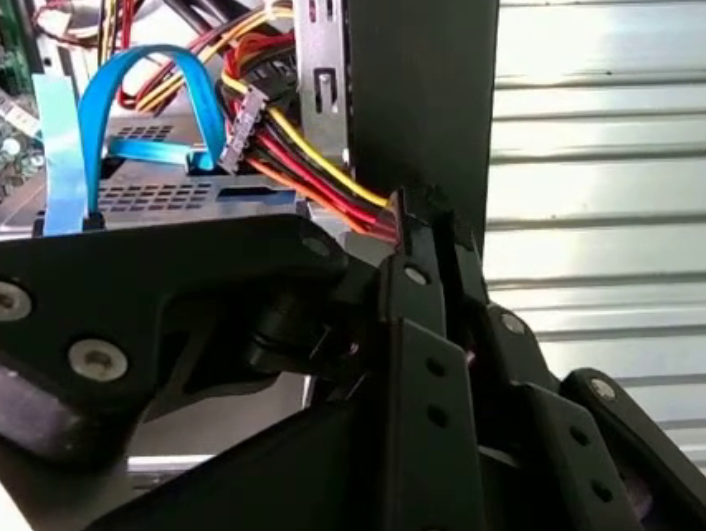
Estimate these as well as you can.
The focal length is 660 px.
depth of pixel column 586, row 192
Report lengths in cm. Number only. 36.4
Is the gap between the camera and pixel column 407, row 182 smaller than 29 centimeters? yep
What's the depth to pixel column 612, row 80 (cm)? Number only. 33.4
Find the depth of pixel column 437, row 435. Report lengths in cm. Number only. 8.1
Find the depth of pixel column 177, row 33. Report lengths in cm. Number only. 31.4
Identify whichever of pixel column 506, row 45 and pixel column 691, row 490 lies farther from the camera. pixel column 506, row 45
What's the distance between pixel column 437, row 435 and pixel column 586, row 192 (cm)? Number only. 31.4
